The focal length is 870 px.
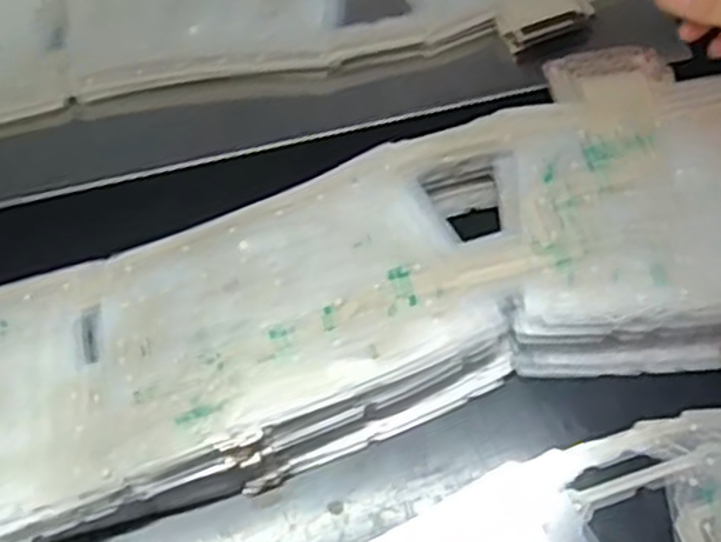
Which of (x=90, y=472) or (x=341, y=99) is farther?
(x=341, y=99)

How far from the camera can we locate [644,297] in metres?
0.37

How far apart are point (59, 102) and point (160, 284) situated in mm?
152

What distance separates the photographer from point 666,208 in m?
0.39

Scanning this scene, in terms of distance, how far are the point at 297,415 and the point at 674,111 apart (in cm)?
22.8

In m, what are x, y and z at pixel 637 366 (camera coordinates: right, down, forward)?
(0.123, 0.042, 0.384)

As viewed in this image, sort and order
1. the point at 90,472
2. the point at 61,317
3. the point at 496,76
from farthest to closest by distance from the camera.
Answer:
the point at 496,76, the point at 61,317, the point at 90,472

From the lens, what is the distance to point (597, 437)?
378mm

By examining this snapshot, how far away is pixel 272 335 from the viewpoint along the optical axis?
14.66 inches

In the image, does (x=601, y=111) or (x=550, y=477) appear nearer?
(x=550, y=477)

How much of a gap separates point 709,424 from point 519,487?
0.285 ft

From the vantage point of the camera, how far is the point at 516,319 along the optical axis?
1.235 feet

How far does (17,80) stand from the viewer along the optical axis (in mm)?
489

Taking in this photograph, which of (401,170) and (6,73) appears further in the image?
(6,73)

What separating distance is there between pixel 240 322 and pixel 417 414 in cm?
8.7

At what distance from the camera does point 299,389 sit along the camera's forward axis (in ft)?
1.17

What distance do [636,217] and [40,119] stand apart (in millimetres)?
324

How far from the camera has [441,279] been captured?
38.3 cm

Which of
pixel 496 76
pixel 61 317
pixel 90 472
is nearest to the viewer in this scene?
pixel 90 472

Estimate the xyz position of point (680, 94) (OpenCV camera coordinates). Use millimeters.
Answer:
(155, -86, 416)

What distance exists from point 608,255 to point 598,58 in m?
0.11

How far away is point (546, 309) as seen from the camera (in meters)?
0.38

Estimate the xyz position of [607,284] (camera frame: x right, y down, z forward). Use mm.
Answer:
(107, 6, 375)
